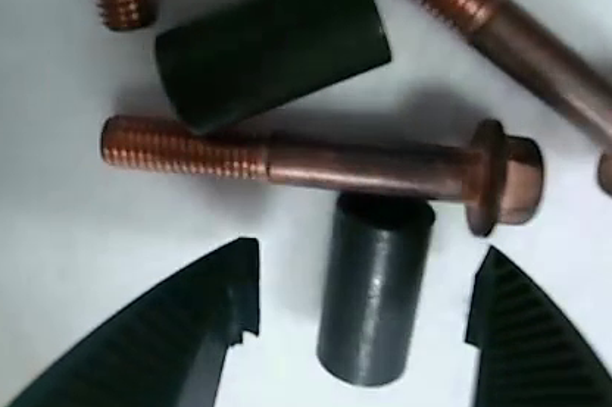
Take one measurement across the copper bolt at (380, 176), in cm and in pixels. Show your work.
True span ≈ 6.0 cm
Opposite edges: (187, 174), (543, 178)
Span in the image = √((543 − 187)² + (178 − 174)²) = 356 px
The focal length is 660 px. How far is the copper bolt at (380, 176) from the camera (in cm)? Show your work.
Depth = focal length × true span ÷ span in the image = 660 × 6.0 ÷ 356 = 11.1 cm
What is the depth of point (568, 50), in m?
0.107
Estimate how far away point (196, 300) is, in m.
0.110
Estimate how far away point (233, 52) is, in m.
0.101
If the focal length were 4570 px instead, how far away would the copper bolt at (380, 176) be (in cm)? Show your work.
Depth = focal length × true span ÷ span in the image = 4570 × 6.0 ÷ 356 = 77.0 cm
